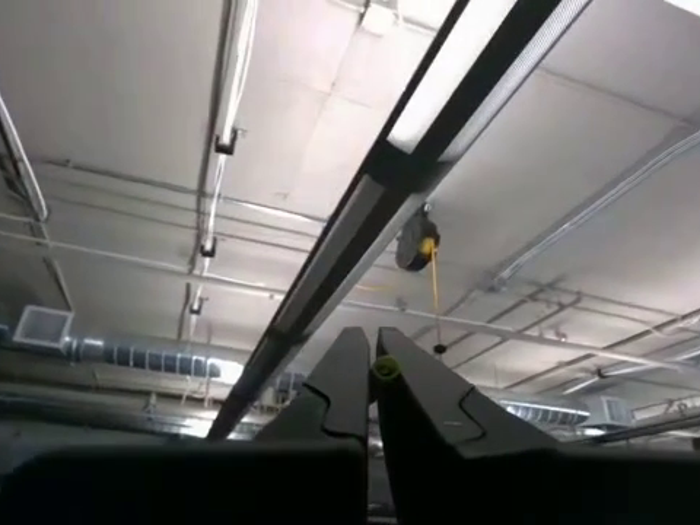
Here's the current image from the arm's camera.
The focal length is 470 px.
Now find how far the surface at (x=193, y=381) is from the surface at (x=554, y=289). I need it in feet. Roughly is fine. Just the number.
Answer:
11
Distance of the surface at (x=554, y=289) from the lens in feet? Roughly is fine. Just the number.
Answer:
12
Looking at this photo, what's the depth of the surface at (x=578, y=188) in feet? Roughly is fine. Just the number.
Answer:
9
